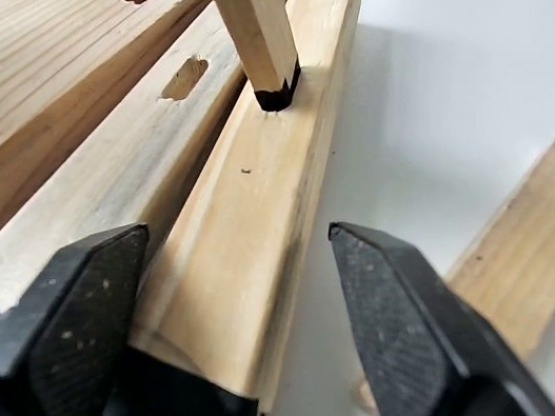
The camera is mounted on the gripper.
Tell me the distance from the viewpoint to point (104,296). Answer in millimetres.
roughly 68 mm
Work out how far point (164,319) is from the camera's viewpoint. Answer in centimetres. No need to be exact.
roughly 8 cm
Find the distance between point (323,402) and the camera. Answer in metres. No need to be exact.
roughly 0.08 m
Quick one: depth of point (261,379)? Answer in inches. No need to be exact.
roughly 3 in
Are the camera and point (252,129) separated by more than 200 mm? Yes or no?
no
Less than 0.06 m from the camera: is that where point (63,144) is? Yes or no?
no
